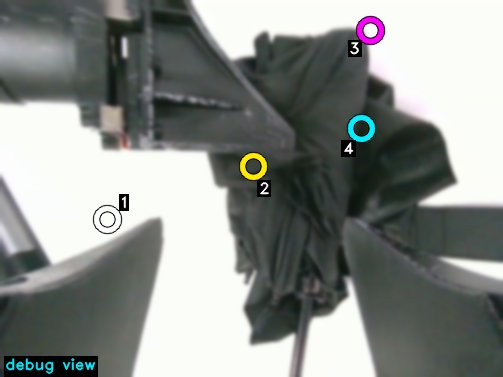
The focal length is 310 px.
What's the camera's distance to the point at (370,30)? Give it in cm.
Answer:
19.5 cm
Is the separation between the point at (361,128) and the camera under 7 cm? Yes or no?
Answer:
No
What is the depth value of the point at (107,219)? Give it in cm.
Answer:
27.5 cm
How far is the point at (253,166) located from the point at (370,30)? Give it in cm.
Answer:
12.3 cm
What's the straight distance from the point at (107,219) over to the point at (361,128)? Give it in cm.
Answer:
22.8 cm
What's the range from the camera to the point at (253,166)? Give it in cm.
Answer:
15.6 cm
